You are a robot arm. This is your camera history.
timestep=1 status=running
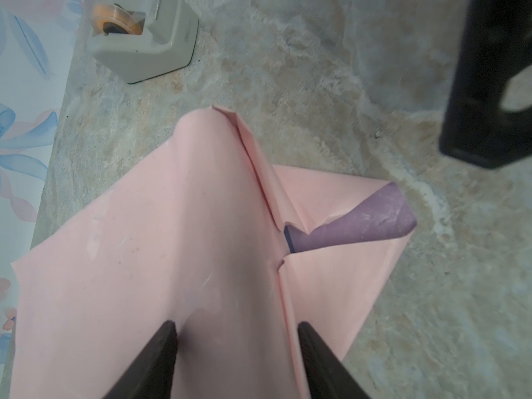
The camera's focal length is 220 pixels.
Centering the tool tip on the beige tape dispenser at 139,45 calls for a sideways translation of 0.09 meters to the left.
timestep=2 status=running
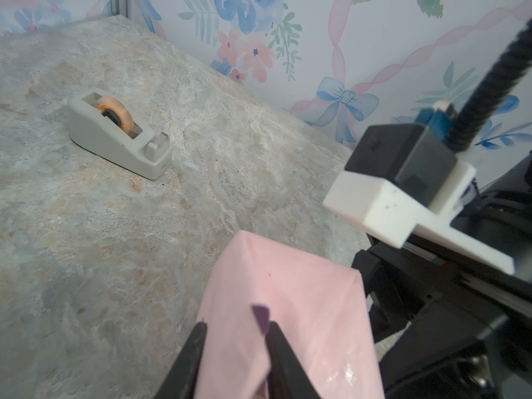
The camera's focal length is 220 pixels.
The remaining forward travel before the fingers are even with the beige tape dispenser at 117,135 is 0.21 meters.
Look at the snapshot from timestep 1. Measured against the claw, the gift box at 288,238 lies right.
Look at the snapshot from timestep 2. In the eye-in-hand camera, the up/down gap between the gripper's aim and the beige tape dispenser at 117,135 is 0.04 meters up.
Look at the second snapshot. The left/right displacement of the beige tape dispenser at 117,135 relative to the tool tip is 0.14 meters to the left.
